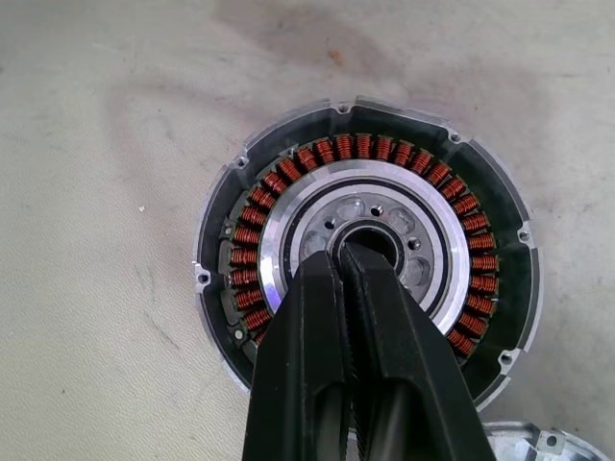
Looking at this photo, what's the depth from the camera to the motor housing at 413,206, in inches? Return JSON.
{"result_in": 4.4}
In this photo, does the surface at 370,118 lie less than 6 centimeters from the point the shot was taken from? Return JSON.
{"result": false}
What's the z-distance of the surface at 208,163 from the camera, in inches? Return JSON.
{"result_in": 5.6}
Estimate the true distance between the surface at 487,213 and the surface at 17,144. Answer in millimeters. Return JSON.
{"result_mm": 172}
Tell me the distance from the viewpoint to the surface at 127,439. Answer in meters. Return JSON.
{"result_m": 0.122}
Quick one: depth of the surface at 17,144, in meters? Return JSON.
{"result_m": 0.146}
